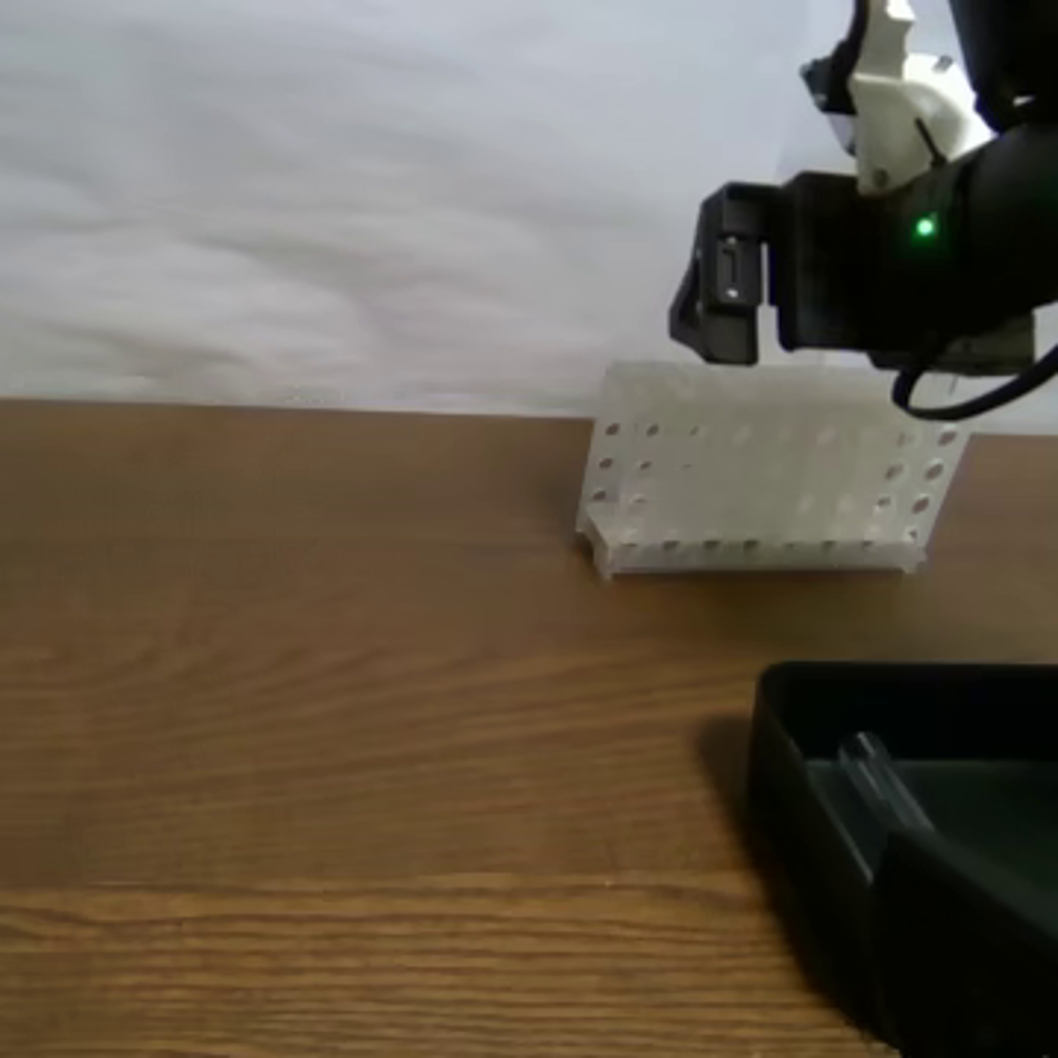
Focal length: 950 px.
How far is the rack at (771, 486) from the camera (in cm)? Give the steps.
Actual size ≈ 18.5 cm
Edges: (586, 470), (956, 470)
Apparent size = 956 − 586 = 370 px
Depth = focal length × actual size ÷ apparent size = 950 × 18.5 ÷ 370 = 47.5 cm
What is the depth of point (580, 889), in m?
0.31
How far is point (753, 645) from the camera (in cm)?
43.9
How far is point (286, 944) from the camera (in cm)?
28.6
